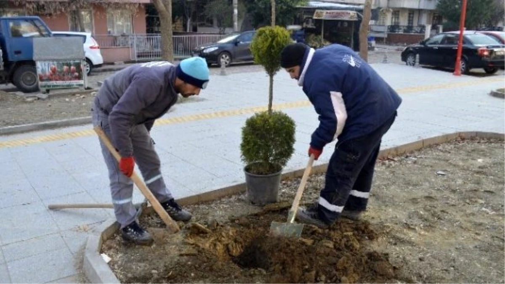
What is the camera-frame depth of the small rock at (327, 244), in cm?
374.2
